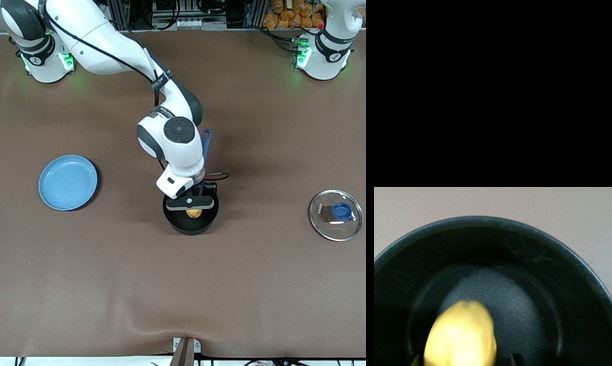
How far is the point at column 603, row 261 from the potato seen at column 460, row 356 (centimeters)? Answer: 15.7 cm
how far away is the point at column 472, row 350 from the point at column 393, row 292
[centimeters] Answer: 7.8 cm
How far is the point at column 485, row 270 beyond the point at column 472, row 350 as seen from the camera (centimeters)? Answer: 6.2 cm
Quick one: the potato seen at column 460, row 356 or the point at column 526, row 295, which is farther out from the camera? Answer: the point at column 526, row 295
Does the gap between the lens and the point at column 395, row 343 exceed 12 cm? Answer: yes
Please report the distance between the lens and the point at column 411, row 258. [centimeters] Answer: 14.1 cm
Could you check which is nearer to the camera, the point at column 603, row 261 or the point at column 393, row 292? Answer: the point at column 393, row 292
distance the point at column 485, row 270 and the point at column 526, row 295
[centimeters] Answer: 4.5 cm
